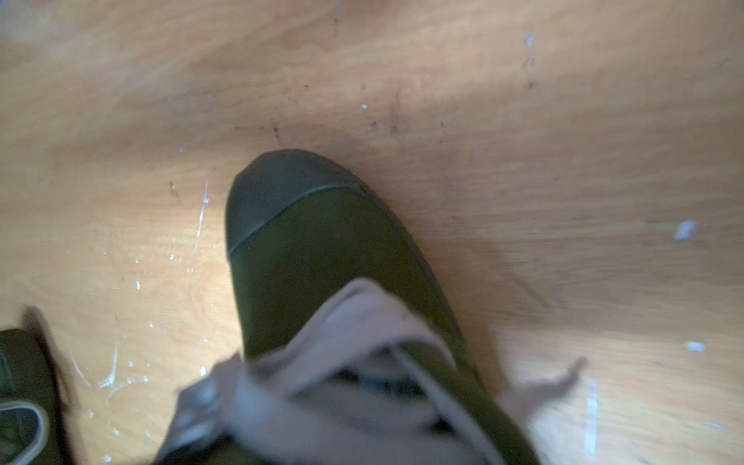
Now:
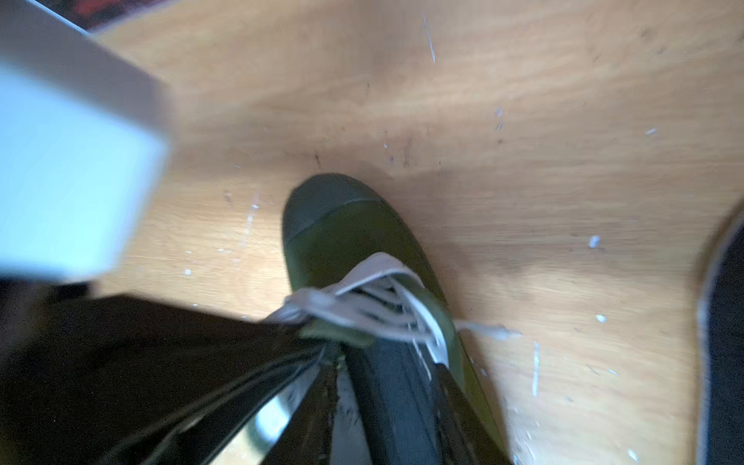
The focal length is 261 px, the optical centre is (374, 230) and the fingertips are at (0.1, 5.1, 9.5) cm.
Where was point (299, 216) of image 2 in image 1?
[244, 215]
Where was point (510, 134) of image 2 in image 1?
[547, 72]
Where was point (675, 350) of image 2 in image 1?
out of view
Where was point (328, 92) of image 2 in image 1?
[284, 36]
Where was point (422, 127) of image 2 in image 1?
[414, 74]
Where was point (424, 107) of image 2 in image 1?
[416, 44]
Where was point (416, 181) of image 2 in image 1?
[410, 154]
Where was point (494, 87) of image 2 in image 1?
[519, 3]
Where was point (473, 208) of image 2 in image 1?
[493, 188]
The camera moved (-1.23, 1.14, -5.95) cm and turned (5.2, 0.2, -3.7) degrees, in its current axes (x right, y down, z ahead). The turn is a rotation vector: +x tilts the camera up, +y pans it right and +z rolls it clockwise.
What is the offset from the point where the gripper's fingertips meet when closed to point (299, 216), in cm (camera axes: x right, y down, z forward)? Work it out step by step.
Same point in image 1: (244, 215)
Lens distortion: small
Without the rotation = (244, 215) rotated by (-5.2, -0.2, 3.7) degrees = (244, 230)
Shift in x = 244 - 299 = -55 px
Pixels from centre = 244 - 374 = -130 px
Depth = (focal length * move right - pixels from centre * move ahead) / shift = (261 * (-1.23) - (-130) * (-5.95)) / (-55) = (-321.03 - 773.5) / (-55) = -1094.53 / (-55) = 19.9 cm
Right of the camera = (x - centre x) * depth / focal length = (299 - 374) * 19.9 / 261 = -5.7 cm
Down from the camera = (y - centre y) * depth / focal length = (216 - 230) * 19.9 / 261 = -1.1 cm
From the fingertips = (right, down, depth) - fingertips = (-5.7, -1.1, 19.9) - (0.1, 5.1, 9.5) = (-5.8, -6.2, 10.4) cm
Between the fingers? no
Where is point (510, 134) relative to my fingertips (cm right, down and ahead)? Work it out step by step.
Same point in image 1: (547, 72)
Lens distortion: small
Without the rotation = (547, 72) rotated by (-5.2, -0.2, 3.7) degrees = (546, 114)
Shift in x = 546 - 510 = 36 px
Pixels from centre = 546 - 374 = 172 px
Depth = (focal length * move right - pixels from centre * move ahead) / shift = (261 * (-1.23) - 172 * (-5.95)) / 36 = (-321.03 - (-1023.4)) / 36 = 702.37 / 36 = 19.5 cm
Right of the camera ≈ 10.2 cm
Down from the camera ≈ -6.7 cm
From the fingertips = (right, down, depth) - fingertips = (10.2, -6.7, 19.5) - (0.1, 5.1, 9.5) = (10.1, -11.8, 10.0) cm
Between the fingers? no
